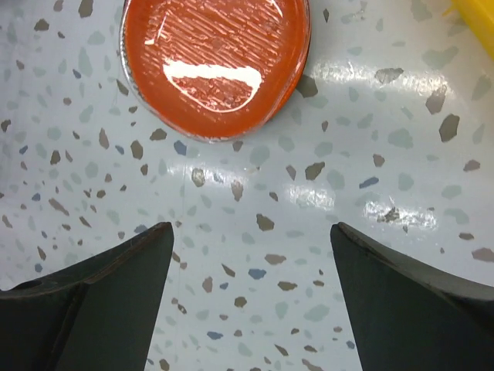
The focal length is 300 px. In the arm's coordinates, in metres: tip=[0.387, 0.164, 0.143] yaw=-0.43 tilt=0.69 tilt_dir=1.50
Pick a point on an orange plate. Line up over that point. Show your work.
Orange plate: at (214, 66)
Going straight down, the gripper lands at: (292, 177)
Offset right in the picture ≈ -0.060 m
Offset up in the picture ≈ 0.091 m
Picture right, in the arm's axes = (cos(yaw), sin(yaw)) = (cos(-0.43), sin(-0.43)) = (0.909, -0.417)
Picture up, in the arm's axes = (-sin(yaw), cos(yaw)) = (0.417, 0.909)
Move = offset right · picture right + offset up · picture up = -0.060 · (0.909, -0.417) + 0.091 · (0.417, 0.909) = (-0.017, 0.108) m
Target = tip + move = (0.387, 0.164) + (-0.017, 0.108) = (0.370, 0.272) m
Distance to move = √((-0.017)² + 0.108²) = 0.109 m
Already lined up (within 0.02 m)? 0.109 ≥ 0.02, so no
